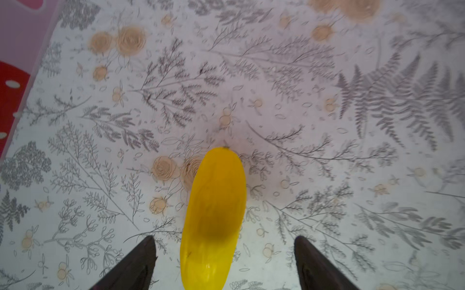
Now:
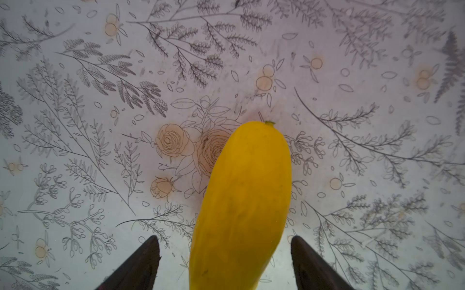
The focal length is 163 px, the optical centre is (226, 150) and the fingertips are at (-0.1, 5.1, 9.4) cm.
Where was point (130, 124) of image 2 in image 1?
[132, 160]
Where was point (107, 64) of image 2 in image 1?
[114, 120]
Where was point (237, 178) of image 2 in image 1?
[206, 191]
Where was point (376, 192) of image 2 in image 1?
[315, 186]
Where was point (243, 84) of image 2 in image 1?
[210, 123]
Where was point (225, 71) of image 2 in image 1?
[197, 115]
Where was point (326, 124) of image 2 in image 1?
[271, 142]
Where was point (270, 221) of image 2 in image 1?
[232, 218]
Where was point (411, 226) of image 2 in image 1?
[345, 208]
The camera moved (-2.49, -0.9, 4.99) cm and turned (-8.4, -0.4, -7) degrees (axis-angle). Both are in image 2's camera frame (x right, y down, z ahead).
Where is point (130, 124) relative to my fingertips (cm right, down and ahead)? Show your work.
Match in image 1: (132, 160)
Lens distortion: small
Without the rotation = (132, 160) rotated by (8.4, 0.4, 7) degrees = (134, 125)
Parallax in x = 134 - 130 = 4 px, too small to triangulate
Depth ~ 13.9 cm
Right of the camera = (x - centre x) * depth / focal length = (130 - 226) * 13.9 / 163 = -8.2 cm
Down from the camera = (y - centre y) * depth / focal length = (124 - 150) * 13.9 / 163 = -2.2 cm
Offset = (right, down, depth) - fingertips = (-8.2, -2.2, 13.9) - (-0.1, 5.1, 9.4) = (-8.1, -7.3, 4.5) cm
Would closing now pinch that exact spot? no
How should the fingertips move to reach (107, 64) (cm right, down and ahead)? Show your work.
Match in image 1: (114, 120)
Lens distortion: small, but non-square pixels can throw off triangulation
Depth ~ 14.1 cm
Right of the camera ~ -10.3 cm
Down from the camera ~ -7.0 cm
Offset = (right, down, depth) - fingertips = (-10.3, -7.0, 14.1) - (-0.1, 5.1, 9.4) = (-10.2, -12.1, 4.7) cm
Would closing now pinch that exact spot? no
